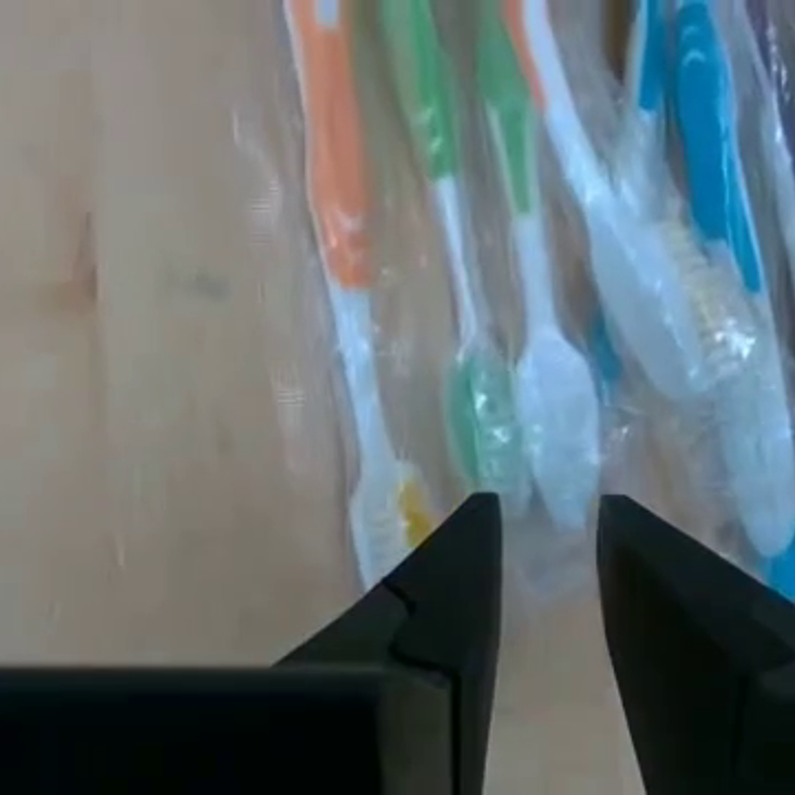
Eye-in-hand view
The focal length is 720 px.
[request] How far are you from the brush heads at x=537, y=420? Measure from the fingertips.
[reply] 0.030 m
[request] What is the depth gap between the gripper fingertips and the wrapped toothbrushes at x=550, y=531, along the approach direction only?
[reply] 0.023 m
